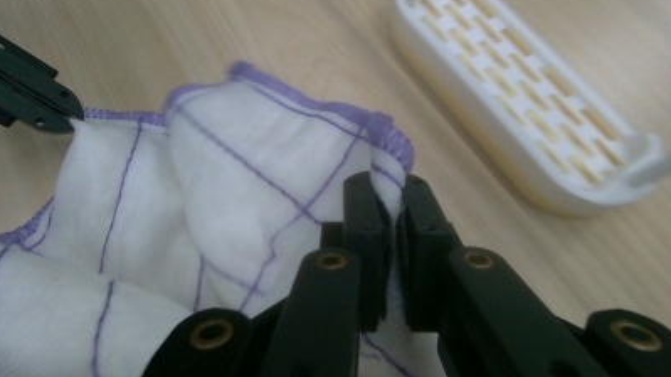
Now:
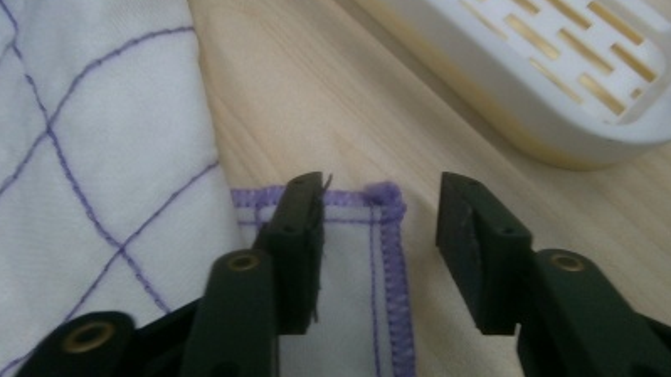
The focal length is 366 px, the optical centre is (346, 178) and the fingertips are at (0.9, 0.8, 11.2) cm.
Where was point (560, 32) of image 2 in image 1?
[561, 125]
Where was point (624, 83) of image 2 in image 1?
[598, 164]
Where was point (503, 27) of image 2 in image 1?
[523, 117]
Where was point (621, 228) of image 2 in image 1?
[587, 258]
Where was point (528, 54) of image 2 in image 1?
[537, 137]
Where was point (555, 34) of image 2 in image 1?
[557, 126]
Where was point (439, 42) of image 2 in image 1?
[482, 121]
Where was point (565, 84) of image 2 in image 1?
[559, 160]
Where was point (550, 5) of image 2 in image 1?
[556, 107]
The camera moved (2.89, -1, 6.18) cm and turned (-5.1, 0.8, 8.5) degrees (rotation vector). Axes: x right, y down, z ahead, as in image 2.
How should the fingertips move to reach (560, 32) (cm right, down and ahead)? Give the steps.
Match in image 1: (561, 125)
Lens distortion: small
Without the rotation = (561, 125) rotated by (5.1, -0.8, -8.5) degrees = (546, 60)
Parallax in y = 60 - 32 = 28 px
Pixels from centre = 60 - 178 = -118 px
Depth = (focal length * move down - pixels from centre * move ahead) / parallax = (366 * (-1) - (-118) * 6.18) / 28 = (-366 - (-729.24)) / 28 = 363.24 / 28 = 13.0 cm
Right of the camera = (x - centre x) * depth / focal length = (560 - 346) * 13.0 / 366 = 7.6 cm
Down from the camera = (y - centre y) * depth / focal length = (32 - 178) * 13.0 / 366 = -5.2 cm
Offset = (right, down, depth) - fingertips = (7.6, -5.2, 13.0) - (0.9, 0.8, 11.2) = (6.7, -6.0, 1.8) cm
If I closed now, would that point be between the fingertips? no
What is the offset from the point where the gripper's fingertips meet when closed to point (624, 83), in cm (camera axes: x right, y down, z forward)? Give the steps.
Match in image 1: (598, 164)
Lens distortion: small
Without the rotation = (598, 164) rotated by (5.1, -0.8, -8.5) degrees = (586, 95)
Parallax in x = 586 - 624 = -38 px
Pixels from centre = 586 - 346 = 240 px
Depth = (focal length * move right - pixels from centre * move ahead) / parallax = (366 * 2.89 - 240 * 6.18) / (-38) = (1057.74 - 1483.2) / (-38) = -425.46 / (-38) = 11.2 cm
Right of the camera = (x - centre x) * depth / focal length = (624 - 346) * 11.2 / 366 = 8.5 cm
Down from the camera = (y - centre y) * depth / focal length = (83 - 178) * 11.2 / 366 = -2.9 cm
Offset = (right, down, depth) - fingertips = (8.5, -2.9, 11.2) - (0.9, 0.8, 11.2) = (7.6, -3.7, 0.0) cm
If I closed now, would that point be between the fingertips? no
